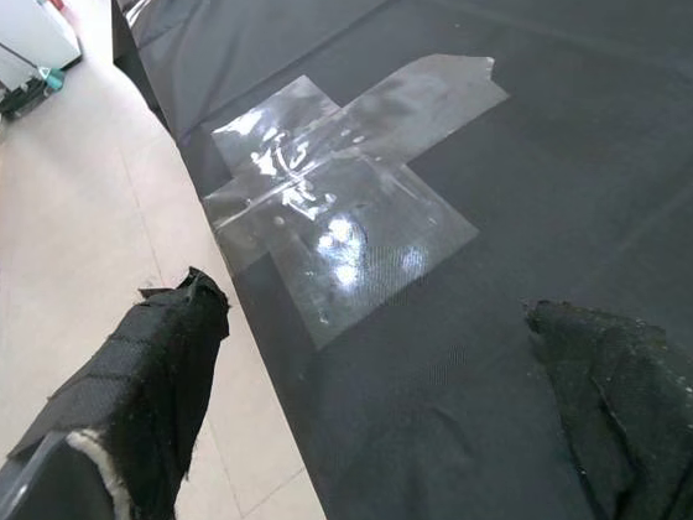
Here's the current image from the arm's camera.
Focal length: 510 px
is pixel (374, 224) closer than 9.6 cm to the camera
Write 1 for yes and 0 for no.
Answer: 0
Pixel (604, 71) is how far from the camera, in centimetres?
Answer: 18.3
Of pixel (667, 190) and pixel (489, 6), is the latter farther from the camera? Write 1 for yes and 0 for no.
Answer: 1
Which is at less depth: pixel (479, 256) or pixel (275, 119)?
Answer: pixel (479, 256)
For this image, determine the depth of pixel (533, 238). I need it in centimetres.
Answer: 15.1
